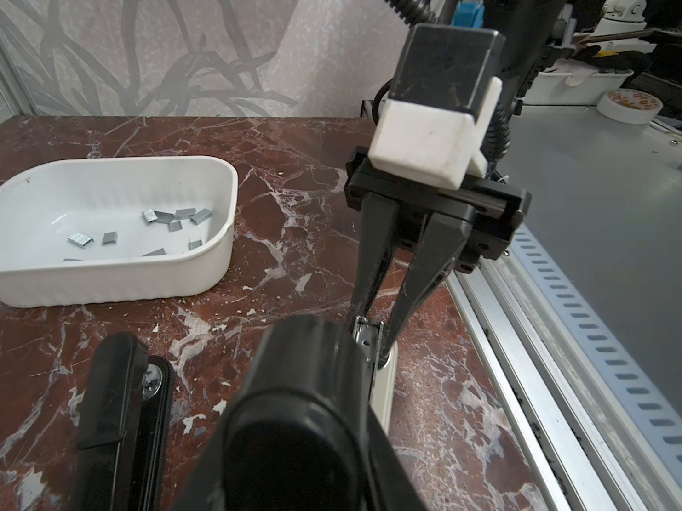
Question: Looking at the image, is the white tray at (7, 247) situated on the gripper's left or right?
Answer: left

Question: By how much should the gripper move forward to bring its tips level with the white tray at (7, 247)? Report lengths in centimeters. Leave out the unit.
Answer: 21.7

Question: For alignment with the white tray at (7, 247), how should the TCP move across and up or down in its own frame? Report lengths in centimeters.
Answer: left: 29.3, down: 6.5

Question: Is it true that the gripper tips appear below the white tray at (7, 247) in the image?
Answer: yes

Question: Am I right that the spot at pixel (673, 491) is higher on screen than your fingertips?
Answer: no

